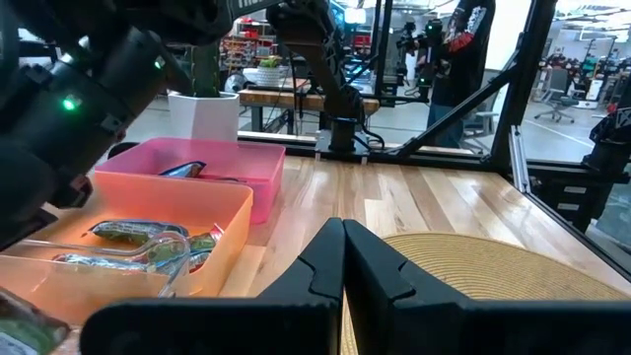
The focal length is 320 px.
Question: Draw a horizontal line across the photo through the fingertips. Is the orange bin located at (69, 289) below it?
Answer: Yes.

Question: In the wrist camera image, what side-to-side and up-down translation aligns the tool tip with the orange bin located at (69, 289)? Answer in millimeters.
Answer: 230 mm to the left, 130 mm down.

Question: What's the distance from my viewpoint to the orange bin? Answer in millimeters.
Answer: 279 mm.

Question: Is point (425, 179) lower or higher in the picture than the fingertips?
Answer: Higher.

